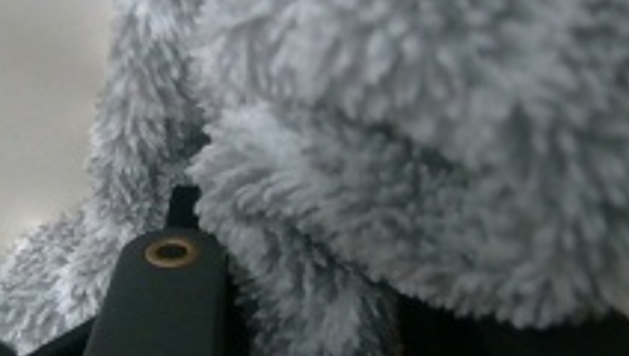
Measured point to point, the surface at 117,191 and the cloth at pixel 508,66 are 0.059 m apart.
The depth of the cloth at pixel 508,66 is 0.061 m.
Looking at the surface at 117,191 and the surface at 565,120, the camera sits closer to the surface at 565,120.
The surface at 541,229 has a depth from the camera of 0.064 m.
